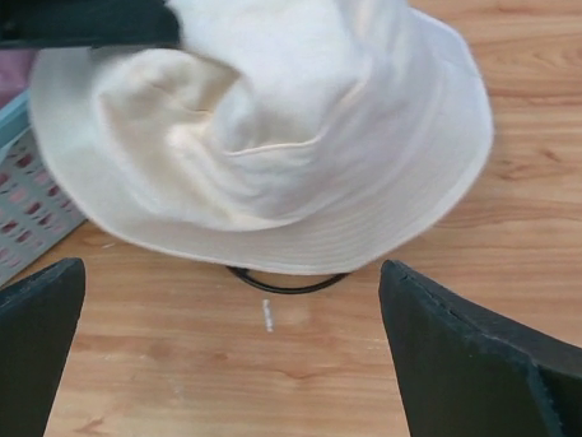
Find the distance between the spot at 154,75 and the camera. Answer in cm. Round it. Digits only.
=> 22
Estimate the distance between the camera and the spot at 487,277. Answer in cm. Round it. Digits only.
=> 40
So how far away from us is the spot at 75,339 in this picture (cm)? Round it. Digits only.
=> 40
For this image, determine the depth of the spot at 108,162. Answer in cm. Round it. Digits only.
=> 25
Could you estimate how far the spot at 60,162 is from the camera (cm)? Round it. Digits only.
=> 27
